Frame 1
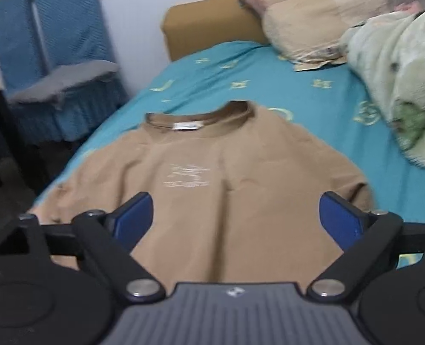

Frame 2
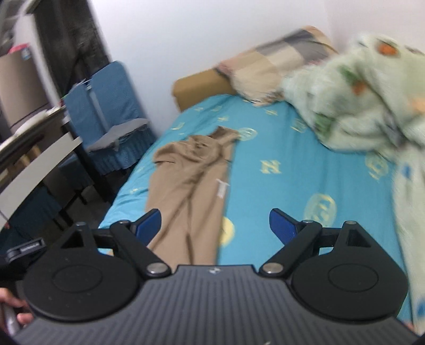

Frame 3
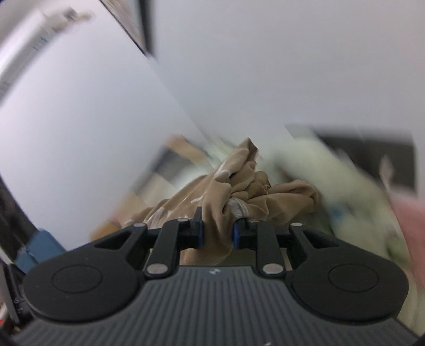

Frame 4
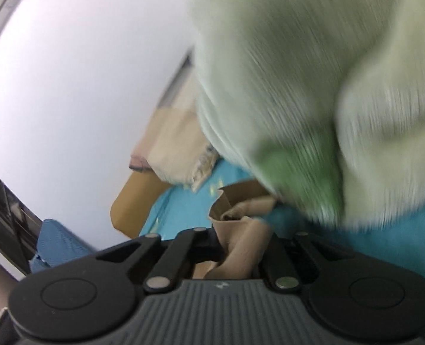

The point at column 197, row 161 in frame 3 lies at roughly 105.8 centimeters from the camera.
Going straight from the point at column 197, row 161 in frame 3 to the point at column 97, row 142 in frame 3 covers 70.2 centimeters.
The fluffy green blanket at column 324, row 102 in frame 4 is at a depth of 11.2 centimeters.
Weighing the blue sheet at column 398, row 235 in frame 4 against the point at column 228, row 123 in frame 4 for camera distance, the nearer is the blue sheet at column 398, row 235 in frame 4.
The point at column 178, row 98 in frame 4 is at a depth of 71.1 centimeters.
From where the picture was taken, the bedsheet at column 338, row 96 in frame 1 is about 62.4 centimeters away.
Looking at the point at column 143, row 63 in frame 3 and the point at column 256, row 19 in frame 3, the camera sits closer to the point at column 256, row 19 in frame 3.
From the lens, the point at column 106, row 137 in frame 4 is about 93.7 centimeters away.
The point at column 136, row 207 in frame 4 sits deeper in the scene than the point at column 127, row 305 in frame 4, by 83.2 centimeters.
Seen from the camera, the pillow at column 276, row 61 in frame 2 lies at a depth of 85.7 centimeters.
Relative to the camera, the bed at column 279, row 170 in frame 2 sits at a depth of 43.5 centimeters.
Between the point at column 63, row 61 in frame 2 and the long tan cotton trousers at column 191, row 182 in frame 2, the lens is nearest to the long tan cotton trousers at column 191, row 182 in frame 2.
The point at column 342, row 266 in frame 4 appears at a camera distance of 5.9 centimeters.
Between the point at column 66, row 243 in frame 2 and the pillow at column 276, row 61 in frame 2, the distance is 103.0 centimeters.
